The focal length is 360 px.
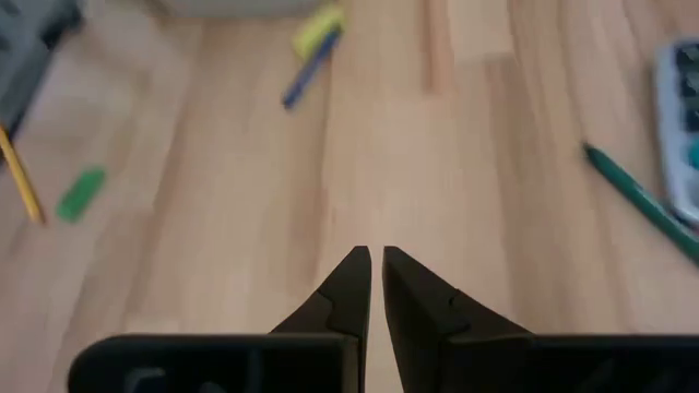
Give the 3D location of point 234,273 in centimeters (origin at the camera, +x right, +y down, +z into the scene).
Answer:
(-7.6, 4.9, 23.6)

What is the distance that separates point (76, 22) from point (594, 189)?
0.551 meters

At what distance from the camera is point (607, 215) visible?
7.57 inches

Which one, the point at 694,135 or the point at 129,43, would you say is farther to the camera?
the point at 129,43

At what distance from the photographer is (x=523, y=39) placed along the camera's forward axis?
0.821 feet

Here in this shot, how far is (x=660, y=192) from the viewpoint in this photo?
189 mm

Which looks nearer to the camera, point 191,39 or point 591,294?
point 591,294

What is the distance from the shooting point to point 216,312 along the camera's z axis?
22.8 centimetres

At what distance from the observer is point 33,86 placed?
391mm

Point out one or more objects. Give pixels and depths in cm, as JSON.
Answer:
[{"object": "green eraser", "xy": [81, 191], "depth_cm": 29.7}]

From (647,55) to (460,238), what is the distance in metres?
0.170

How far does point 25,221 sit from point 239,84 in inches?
8.86

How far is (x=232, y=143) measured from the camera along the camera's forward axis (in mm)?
282

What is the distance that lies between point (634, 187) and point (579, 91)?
0.073 m

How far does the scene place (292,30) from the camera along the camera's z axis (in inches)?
12.49

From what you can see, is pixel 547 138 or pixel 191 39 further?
pixel 191 39

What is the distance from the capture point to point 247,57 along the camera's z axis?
0.318 meters

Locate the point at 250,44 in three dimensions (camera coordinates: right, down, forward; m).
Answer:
(-0.090, -0.143, 0.323)
